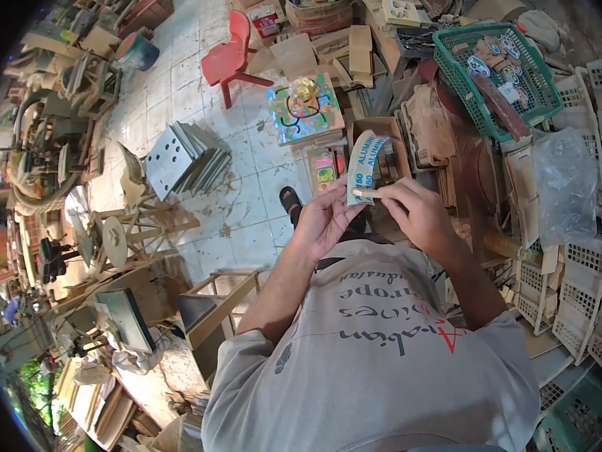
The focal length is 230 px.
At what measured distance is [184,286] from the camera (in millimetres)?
1523

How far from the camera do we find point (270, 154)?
4.389 ft

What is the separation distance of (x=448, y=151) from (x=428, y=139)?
0.088 meters

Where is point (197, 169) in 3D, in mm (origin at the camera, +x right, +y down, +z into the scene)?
(-592, -322, 1202)

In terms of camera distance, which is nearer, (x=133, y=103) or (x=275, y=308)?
(x=275, y=308)

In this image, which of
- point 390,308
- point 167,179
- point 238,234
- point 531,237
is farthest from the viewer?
point 238,234

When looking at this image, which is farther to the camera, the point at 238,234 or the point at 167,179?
the point at 238,234

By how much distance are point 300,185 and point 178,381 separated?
227.5cm

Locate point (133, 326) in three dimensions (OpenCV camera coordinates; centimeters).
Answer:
(-84.3, 47.7, 83.9)

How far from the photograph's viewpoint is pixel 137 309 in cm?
85.6

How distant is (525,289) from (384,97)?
1.166 m

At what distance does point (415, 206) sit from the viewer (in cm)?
26.5

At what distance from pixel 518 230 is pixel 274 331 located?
1.765ft

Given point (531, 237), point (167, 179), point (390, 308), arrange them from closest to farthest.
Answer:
point (390, 308), point (531, 237), point (167, 179)

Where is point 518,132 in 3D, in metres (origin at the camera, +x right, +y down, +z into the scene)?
(0.355, -0.162, 0.229)

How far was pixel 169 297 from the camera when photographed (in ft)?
4.895

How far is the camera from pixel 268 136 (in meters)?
1.334

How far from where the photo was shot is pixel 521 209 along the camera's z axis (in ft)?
1.003

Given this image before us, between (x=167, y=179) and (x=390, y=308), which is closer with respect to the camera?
(x=390, y=308)

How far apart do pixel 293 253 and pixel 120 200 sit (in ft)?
6.568

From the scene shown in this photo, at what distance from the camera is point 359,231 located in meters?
1.215

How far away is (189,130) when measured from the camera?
114.2 cm

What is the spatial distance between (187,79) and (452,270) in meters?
2.001
